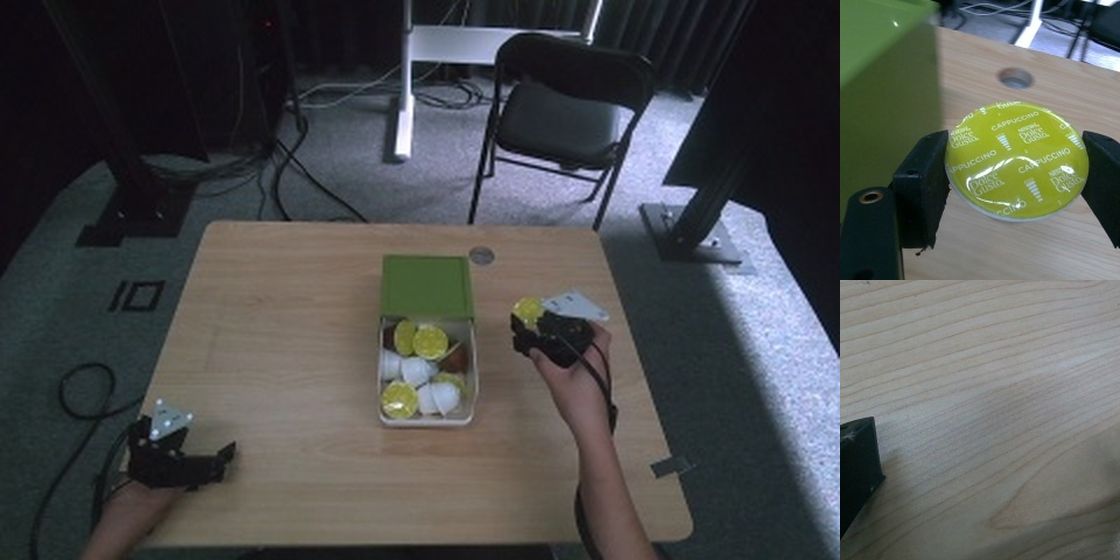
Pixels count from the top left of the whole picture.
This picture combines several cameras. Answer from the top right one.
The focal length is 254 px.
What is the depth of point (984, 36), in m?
1.673
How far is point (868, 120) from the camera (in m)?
0.147
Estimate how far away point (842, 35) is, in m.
0.149
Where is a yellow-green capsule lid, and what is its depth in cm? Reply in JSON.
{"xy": [1016, 159], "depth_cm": 8.2}
